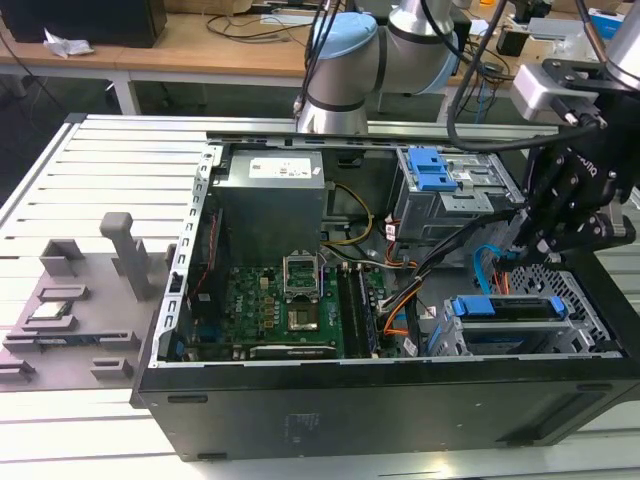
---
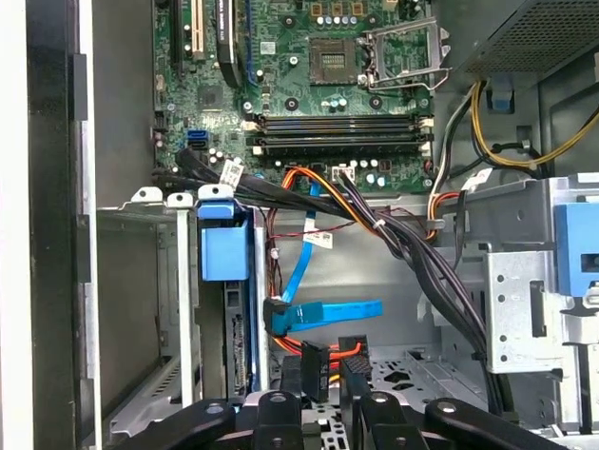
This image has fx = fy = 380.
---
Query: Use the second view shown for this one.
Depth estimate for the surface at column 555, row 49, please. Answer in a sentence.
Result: The camera is 28 cm from the surface at column 555, row 49.
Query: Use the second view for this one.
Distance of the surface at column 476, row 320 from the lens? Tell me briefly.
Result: Approximately 22 cm.
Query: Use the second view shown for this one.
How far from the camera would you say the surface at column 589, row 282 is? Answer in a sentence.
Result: I'd estimate 18 cm.
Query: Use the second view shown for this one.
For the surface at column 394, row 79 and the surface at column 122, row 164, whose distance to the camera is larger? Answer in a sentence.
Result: The more distant is the surface at column 394, row 79.
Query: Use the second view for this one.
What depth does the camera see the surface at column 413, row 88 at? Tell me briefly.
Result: Roughly 33 cm.
